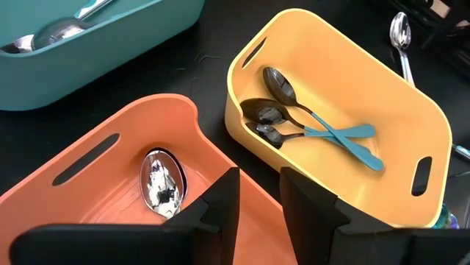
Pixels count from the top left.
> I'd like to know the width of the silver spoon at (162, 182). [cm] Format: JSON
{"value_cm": 3.6}
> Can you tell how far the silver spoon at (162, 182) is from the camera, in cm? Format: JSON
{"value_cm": 19.5}
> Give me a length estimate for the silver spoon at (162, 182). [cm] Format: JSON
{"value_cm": 5.4}
